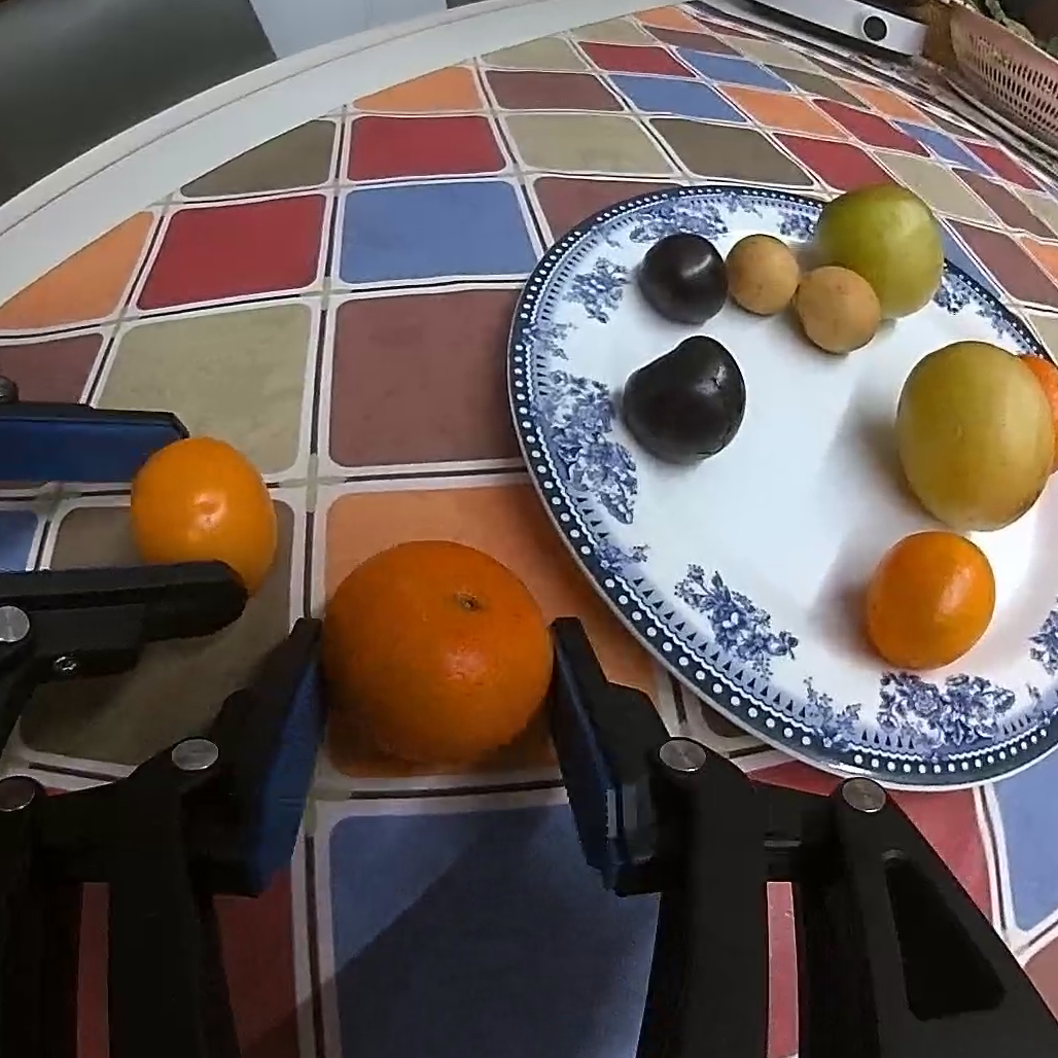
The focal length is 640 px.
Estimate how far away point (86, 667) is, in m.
0.09
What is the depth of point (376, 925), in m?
0.10
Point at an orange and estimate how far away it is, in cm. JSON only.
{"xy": [435, 636], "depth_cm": 9.7}
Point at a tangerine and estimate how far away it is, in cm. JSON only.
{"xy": [201, 501], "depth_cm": 12.3}
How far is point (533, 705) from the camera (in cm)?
10.1
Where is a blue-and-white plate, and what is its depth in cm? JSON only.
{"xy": [738, 562], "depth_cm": 13.2}
